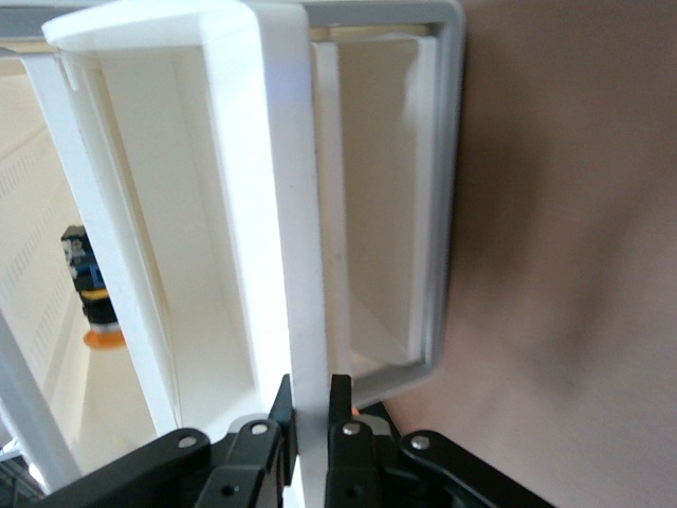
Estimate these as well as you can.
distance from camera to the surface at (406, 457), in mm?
109 millimetres
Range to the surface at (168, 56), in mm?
238 millimetres
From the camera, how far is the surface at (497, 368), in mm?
289 millimetres
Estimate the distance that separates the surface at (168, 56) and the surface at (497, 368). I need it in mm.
293 millimetres
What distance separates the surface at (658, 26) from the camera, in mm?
163 millimetres
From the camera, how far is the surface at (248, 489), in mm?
86 millimetres
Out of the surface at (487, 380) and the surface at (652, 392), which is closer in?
the surface at (652, 392)
